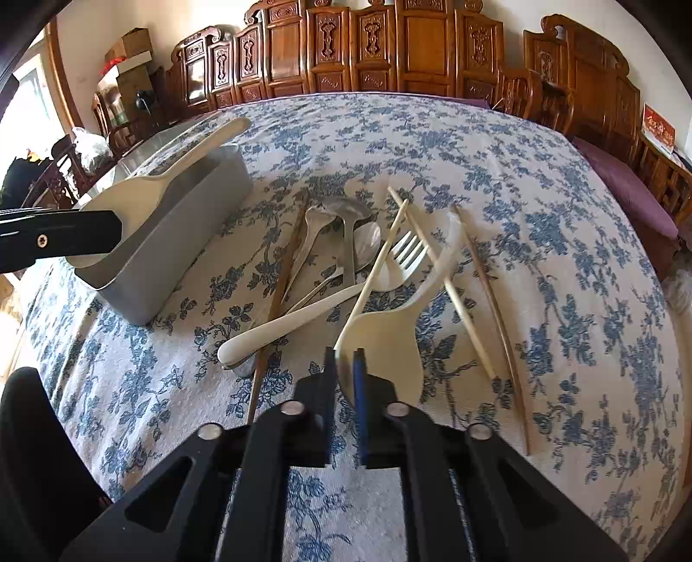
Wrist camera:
The 3D distance between the point at 305,368 and the point at 491,102 comes to 129.4cm.
Looking at the point at 255,218 and the point at 507,161, the one further back is the point at 507,161.
Out of the point at 305,368 and the point at 373,259, the one further from the camera is the point at 373,259.
The point at 421,446 has a depth from the camera of 6.1cm.
For the point at 491,102 versus the point at 367,517, the deeper object is the point at 491,102.
